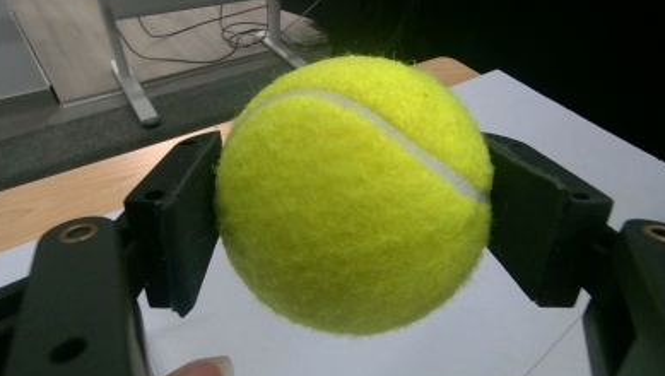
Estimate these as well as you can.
Query: Which is nearer to us in this shot, the ball located at (349, 193) or the spot at (5, 132)?
(A) the ball located at (349, 193) (B) the spot at (5, 132)
Result: A
Query: How much farther into the scene does the spot at (247, 82) lie than the spot at (105, 154)?
(A) 0.459 metres (B) 0.231 metres (C) 0.116 metres
Result: A
Query: Determine the distance from the ball located at (349, 193) to the spot at (115, 159).
(A) 1.149 metres (B) 0.815 metres (C) 0.411 metres (D) 0.579 metres
Result: C
